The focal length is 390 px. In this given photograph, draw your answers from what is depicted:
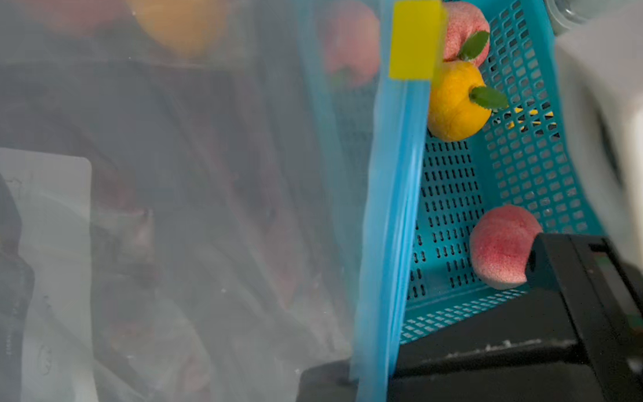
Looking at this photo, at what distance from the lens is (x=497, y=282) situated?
1.142 feet

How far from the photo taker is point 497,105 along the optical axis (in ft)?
1.184

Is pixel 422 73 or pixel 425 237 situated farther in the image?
pixel 425 237

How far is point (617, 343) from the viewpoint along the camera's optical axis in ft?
0.288

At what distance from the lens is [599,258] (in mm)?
112

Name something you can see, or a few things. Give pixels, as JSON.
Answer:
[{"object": "white label", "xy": [55, 301]}]

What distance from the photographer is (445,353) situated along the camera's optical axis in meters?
0.102

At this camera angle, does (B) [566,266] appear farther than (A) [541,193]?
No

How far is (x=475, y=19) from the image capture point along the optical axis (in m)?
0.391

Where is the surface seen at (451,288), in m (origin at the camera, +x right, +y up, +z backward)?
(0.133, -0.084, -0.377)

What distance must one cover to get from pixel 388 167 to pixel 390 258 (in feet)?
0.068

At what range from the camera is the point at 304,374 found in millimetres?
124

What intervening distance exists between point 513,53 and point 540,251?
355 mm

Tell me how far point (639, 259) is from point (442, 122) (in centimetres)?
35.0

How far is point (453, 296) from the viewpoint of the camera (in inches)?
14.69

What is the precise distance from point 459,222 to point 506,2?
0.739ft

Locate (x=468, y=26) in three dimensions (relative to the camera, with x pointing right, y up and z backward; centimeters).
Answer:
(14.9, 16.2, -38.6)

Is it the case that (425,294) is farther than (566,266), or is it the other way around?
(425,294)
